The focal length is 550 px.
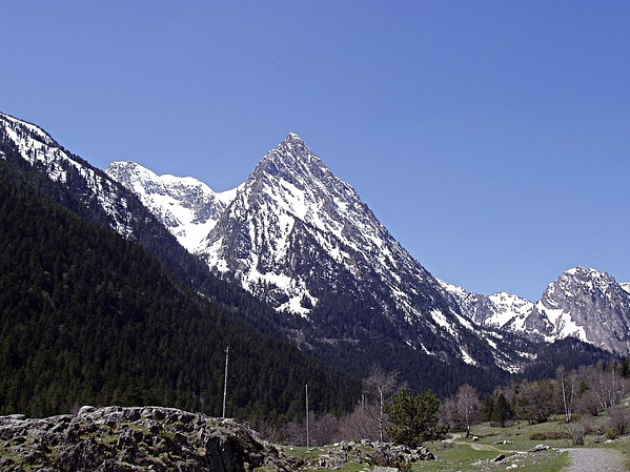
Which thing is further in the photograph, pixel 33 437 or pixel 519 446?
pixel 519 446

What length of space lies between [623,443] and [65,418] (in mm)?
53485

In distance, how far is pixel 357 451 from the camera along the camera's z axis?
55.1 meters

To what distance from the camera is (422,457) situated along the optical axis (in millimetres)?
60862

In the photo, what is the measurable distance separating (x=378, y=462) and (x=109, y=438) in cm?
3326

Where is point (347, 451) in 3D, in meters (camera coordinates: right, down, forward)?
(3.30, 21.81, 55.66)

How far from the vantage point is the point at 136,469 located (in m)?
25.7

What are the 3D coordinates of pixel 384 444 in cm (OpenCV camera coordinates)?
(811, 2433, 6433)

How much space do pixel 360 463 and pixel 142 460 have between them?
2797 centimetres

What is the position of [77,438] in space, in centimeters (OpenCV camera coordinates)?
(-1096, 935, 2524)

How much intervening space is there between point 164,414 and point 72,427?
696cm

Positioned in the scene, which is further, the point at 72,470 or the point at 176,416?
the point at 176,416

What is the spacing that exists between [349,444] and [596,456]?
2570 centimetres

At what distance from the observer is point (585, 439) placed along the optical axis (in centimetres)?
7546

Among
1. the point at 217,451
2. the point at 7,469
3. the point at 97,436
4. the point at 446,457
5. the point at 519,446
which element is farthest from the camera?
the point at 519,446

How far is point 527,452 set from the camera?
2261 inches

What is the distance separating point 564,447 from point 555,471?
29.3 meters

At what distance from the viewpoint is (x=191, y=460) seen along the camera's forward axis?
28901 millimetres

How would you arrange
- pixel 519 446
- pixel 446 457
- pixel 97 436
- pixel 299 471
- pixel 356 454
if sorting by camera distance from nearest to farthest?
pixel 97 436
pixel 299 471
pixel 356 454
pixel 446 457
pixel 519 446

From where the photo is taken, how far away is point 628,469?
36.0 m

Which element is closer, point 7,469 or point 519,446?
point 7,469

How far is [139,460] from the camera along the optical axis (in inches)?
1042

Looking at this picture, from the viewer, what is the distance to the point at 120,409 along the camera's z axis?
31142 millimetres
